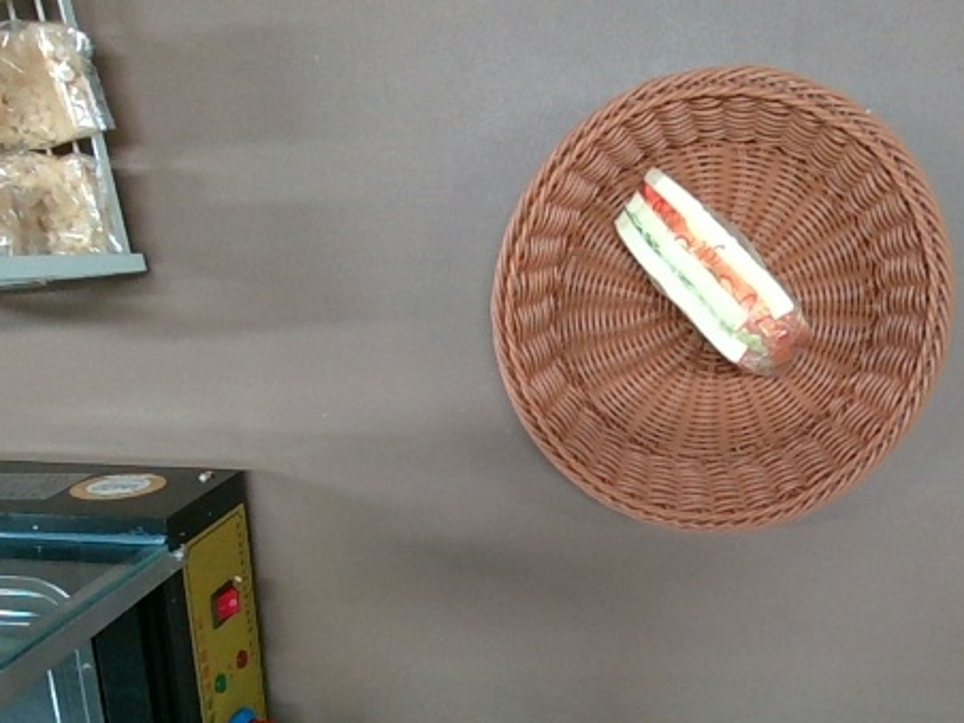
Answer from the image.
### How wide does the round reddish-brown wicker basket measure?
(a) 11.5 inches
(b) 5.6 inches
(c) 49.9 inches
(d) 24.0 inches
a

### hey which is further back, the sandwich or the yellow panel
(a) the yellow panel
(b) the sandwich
a

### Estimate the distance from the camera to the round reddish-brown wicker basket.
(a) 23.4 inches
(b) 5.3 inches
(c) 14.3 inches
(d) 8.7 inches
a

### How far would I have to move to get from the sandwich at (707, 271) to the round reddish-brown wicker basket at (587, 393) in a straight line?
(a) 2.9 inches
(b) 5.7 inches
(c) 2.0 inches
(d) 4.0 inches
b

